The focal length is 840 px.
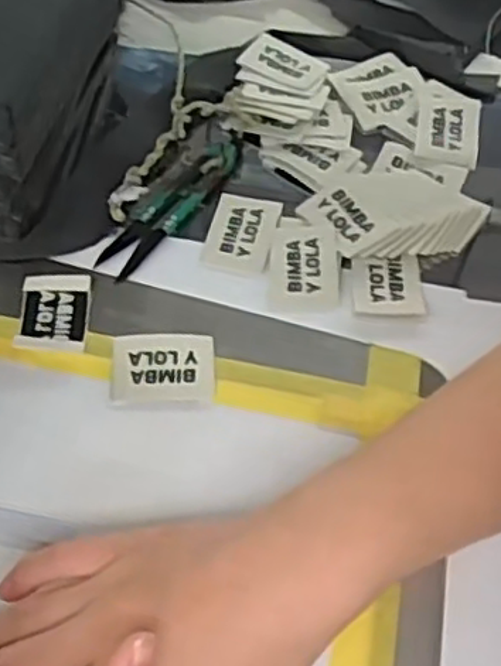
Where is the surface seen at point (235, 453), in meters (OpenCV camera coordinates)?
(-0.007, 0.054, 0.385)

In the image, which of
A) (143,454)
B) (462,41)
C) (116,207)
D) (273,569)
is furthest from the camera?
(462,41)

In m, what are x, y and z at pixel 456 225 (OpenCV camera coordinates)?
(0.107, -0.057, 0.447)

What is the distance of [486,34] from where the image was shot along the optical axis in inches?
21.83

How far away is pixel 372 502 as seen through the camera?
32.3 centimetres

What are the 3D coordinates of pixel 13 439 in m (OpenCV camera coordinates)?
(-0.111, 0.050, 0.387)

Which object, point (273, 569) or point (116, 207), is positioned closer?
point (273, 569)

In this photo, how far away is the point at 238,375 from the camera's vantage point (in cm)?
40.5

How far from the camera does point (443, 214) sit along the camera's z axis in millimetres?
449

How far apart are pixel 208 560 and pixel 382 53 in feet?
1.135

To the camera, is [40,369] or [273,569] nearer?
[273,569]

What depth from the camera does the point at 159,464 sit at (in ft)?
1.261

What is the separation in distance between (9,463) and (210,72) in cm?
26.7

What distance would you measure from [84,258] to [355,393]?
157 millimetres

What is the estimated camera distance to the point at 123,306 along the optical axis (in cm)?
42.1

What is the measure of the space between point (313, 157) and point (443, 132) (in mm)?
79

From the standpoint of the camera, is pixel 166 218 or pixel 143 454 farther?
pixel 166 218

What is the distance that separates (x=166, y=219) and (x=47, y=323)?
86 mm

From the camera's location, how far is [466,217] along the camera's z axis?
45.1 centimetres

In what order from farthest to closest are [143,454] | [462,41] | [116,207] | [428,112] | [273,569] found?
[462,41], [428,112], [116,207], [143,454], [273,569]

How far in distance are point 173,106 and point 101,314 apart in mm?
139

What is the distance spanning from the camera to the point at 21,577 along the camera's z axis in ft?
1.083

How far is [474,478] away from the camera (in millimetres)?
325
